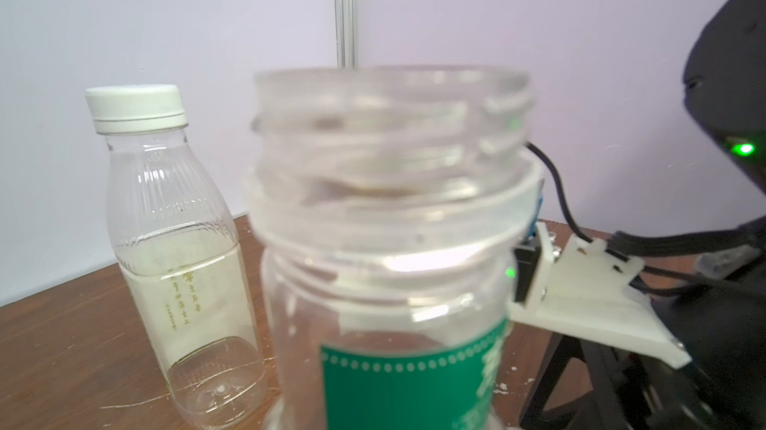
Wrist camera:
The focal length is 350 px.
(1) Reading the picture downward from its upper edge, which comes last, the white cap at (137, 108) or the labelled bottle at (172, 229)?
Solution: the labelled bottle
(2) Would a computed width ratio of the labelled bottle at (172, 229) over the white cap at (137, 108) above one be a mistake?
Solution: no
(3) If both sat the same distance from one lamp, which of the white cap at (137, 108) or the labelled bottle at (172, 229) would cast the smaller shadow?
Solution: the white cap
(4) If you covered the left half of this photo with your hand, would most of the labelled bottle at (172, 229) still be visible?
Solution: no
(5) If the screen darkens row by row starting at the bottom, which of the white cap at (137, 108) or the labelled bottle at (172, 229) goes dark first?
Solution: the labelled bottle
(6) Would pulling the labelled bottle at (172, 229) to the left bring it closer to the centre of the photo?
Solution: no
